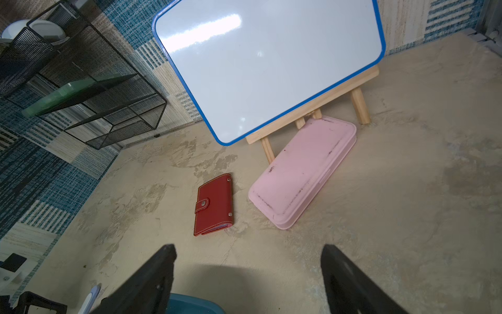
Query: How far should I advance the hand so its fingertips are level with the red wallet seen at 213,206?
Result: ~20.2cm
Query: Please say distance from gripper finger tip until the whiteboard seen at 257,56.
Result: ~26.2cm
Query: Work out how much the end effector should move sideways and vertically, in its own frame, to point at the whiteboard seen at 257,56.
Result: 1.1cm right / 9.4cm up
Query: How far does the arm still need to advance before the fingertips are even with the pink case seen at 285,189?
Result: ~16.6cm
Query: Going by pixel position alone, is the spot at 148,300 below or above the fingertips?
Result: below
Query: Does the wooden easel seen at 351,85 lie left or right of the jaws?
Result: right
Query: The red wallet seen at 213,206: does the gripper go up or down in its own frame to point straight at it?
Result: down
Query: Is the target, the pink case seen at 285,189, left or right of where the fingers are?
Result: right
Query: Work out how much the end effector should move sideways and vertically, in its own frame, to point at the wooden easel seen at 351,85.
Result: 15.7cm right / 5.6cm up
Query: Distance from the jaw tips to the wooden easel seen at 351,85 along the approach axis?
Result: ~22.7cm
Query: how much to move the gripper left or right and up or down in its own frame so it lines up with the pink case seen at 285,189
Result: 5.7cm right / 8.2cm down
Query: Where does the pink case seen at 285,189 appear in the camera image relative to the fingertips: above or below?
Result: above
